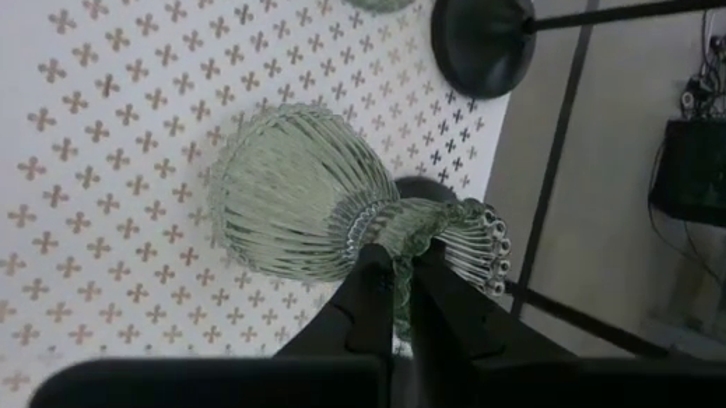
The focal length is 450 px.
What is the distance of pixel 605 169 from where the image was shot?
2.118m

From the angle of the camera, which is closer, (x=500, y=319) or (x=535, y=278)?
(x=500, y=319)

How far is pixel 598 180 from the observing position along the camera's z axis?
2105mm

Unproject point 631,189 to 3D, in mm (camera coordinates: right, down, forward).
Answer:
(1337, -74, 2269)

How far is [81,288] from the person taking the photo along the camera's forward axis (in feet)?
0.532

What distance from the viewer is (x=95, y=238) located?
0.161 meters

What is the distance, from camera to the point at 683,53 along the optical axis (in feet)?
7.605

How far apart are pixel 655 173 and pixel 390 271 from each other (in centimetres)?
274.3

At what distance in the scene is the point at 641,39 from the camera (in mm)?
2105

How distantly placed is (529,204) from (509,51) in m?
1.751

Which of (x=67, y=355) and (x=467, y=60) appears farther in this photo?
(x=467, y=60)

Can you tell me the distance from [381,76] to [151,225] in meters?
0.120

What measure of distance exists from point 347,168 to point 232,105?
0.059 meters

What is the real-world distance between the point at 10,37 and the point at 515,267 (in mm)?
1937

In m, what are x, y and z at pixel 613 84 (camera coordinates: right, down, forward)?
(1.133, -0.542, 2.046)

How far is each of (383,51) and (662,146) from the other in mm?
2666

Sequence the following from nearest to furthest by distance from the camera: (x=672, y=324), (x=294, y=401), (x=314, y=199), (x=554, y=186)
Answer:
(x=294, y=401)
(x=314, y=199)
(x=554, y=186)
(x=672, y=324)

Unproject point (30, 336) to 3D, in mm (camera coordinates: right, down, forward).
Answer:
(-115, 46, 156)

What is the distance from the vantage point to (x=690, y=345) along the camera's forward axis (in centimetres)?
244.1

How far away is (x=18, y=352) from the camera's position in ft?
0.507

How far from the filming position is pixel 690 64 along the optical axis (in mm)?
2369

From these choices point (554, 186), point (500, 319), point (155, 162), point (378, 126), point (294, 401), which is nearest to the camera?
point (294, 401)

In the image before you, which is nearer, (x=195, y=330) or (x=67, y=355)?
(x=67, y=355)
